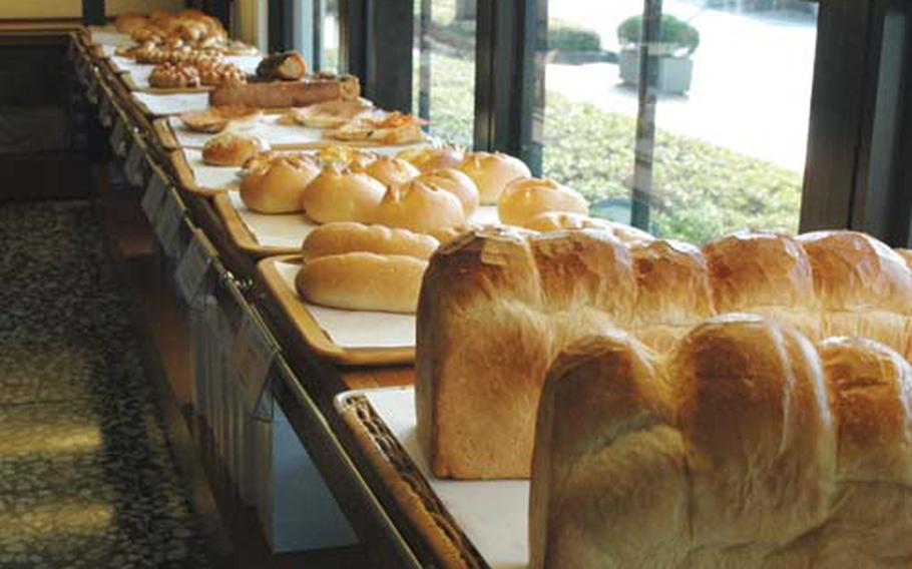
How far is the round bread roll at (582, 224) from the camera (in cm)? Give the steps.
Edges: (526, 222), (655, 238)
Real size ≈ 14.2 cm
Size in pixels = √((655 - 526)² + (238 - 222)²) = 130 px
Focal length ≈ 1320 px
Distance = focal length · real size / size in pixels = 1320 · 14.2 / 130 = 144.2 cm
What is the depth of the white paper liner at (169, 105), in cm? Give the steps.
Edges: (133, 101), (208, 102)
Real size ≈ 17.1 cm
Size in pixels = √((208 - 133)² + (102 - 101)²) = 75 px
Distance = focal length · real size / size in pixels = 1320 · 17.1 / 75 = 301.0 cm
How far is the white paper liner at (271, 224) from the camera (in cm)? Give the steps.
Edges: (228, 196), (313, 227)
Real size ≈ 12.0 cm
Size in pixels = √((313 - 228)² + (227 - 196)²) = 90 px
Distance = focal length · real size / size in pixels = 1320 · 12.0 / 90 = 176.0 cm
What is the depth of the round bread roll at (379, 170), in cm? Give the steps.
Edges: (350, 163), (417, 176)
Real size ≈ 9.8 cm
Size in pixels = √((417 - 350)² + (176 - 163)²) = 68 px
Distance = focal length · real size / size in pixels = 1320 · 9.8 / 68 = 190.2 cm
